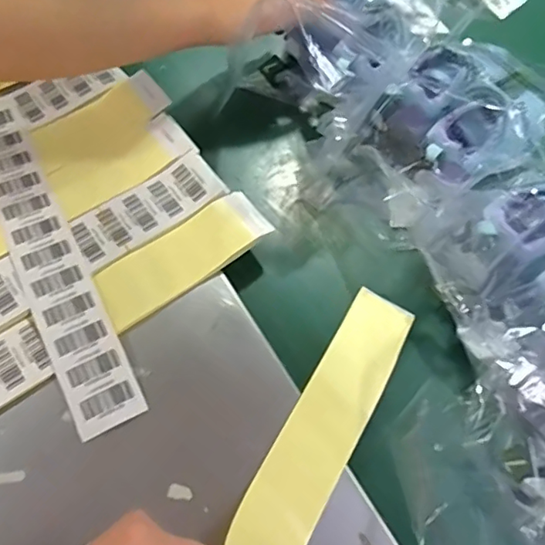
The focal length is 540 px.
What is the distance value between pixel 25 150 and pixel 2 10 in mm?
121

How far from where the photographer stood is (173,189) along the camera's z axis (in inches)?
18.27

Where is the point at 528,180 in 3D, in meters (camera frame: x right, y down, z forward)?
(0.216, -0.080, 0.468)

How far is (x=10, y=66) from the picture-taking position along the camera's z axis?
40.8 centimetres

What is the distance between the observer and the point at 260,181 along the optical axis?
0.520 meters

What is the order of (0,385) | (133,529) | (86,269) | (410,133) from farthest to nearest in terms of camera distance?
1. (410,133)
2. (86,269)
3. (0,385)
4. (133,529)

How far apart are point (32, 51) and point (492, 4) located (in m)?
0.430

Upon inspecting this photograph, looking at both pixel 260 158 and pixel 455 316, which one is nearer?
pixel 455 316

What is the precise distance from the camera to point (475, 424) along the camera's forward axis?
1.363 ft

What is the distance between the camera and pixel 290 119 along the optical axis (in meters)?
0.564

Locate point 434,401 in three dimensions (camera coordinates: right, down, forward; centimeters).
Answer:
(12.5, 9.9, 43.5)

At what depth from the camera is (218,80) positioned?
0.564 m

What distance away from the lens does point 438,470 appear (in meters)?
0.374

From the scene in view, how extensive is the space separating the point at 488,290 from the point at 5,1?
1.450 feet

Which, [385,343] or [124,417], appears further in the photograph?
[385,343]

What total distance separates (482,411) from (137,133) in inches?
14.45

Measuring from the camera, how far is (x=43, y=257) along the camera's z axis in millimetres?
421

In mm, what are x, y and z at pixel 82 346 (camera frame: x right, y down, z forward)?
(-143, 55, 401)

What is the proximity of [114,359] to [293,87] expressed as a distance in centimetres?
32.8

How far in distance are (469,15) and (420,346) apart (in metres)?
0.335

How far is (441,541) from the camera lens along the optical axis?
13.61 inches

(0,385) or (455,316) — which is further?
(455,316)

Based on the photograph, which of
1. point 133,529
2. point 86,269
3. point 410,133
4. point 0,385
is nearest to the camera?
point 133,529
